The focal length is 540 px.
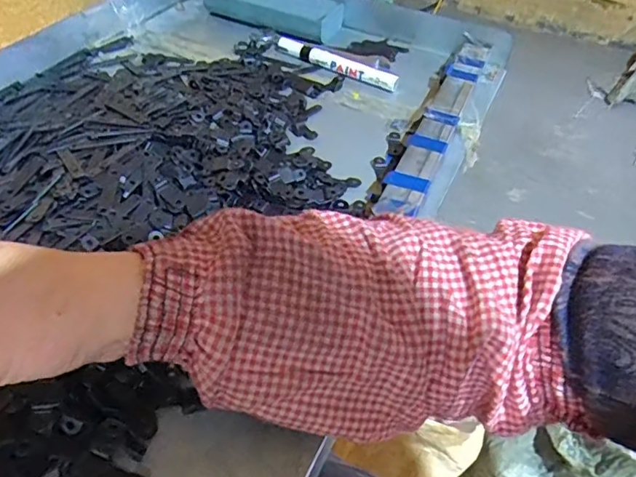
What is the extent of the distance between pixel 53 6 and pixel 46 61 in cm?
95.0

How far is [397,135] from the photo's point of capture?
1.582 feet

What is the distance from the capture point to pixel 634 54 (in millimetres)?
2164

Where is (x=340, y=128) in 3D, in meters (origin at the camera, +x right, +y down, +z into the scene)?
(0.021, -0.099, 0.491)

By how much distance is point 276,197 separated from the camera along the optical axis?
40.7 cm

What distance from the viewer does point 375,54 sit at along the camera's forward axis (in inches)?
23.29

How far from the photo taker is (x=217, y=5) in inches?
25.04

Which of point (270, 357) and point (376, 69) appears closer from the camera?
point (270, 357)

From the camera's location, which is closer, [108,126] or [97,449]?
[97,449]

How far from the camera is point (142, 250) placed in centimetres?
25.0

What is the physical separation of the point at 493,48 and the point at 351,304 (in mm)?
432

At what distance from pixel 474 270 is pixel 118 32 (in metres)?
0.48

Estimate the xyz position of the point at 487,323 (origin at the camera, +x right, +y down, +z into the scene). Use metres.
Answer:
(0.082, 0.041, 0.265)

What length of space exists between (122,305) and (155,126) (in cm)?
26.1

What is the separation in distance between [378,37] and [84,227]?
1.335 feet

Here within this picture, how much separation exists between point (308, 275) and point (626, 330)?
148mm

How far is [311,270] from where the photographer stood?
25.6 cm

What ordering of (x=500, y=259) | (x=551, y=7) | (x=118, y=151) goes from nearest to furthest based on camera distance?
(x=500, y=259), (x=118, y=151), (x=551, y=7)

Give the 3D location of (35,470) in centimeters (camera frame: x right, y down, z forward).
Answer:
(-13.8, 11.4, 26.6)

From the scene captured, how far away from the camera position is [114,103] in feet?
1.57

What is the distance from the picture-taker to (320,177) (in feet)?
1.42

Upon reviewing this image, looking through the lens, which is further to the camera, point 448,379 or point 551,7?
point 551,7

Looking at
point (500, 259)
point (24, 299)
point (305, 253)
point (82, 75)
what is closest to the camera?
point (24, 299)
